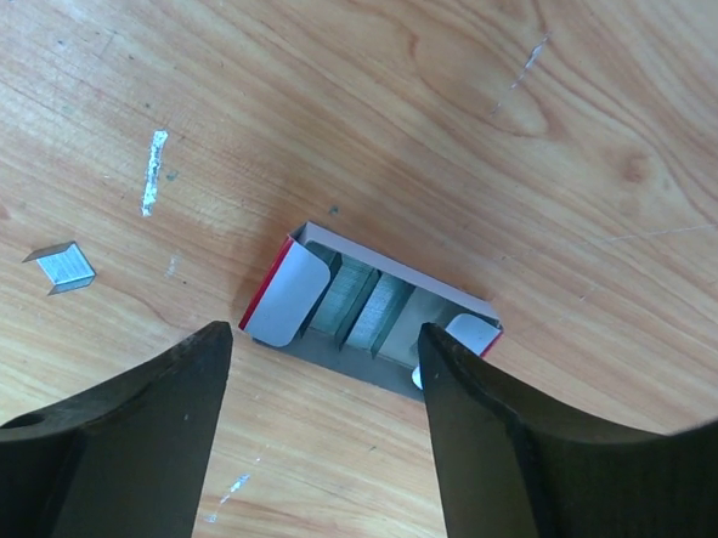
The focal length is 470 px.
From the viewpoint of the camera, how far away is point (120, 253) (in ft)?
0.46

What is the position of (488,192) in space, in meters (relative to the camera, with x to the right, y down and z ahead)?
(0.038, -0.022, 0.139)

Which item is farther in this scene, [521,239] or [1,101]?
[521,239]

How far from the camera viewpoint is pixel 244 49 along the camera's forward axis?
0.11m

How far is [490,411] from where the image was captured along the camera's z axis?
82 mm

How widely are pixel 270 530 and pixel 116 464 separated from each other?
0.597 feet

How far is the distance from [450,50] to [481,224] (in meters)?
0.05

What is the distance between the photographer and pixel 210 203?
13.4 cm

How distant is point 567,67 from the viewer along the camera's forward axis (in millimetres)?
121

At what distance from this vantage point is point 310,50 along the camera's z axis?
0.11 meters

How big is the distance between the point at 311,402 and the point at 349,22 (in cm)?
13.1

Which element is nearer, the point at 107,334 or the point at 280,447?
the point at 107,334

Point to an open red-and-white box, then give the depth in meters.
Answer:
(277, 289), 0.133 meters

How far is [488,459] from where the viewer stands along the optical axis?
3.20 inches

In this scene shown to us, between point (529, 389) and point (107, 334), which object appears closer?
point (529, 389)

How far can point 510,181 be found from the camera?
137 mm

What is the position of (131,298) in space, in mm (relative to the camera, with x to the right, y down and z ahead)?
(-73, 9, 149)

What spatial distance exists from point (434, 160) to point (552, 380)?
105 millimetres
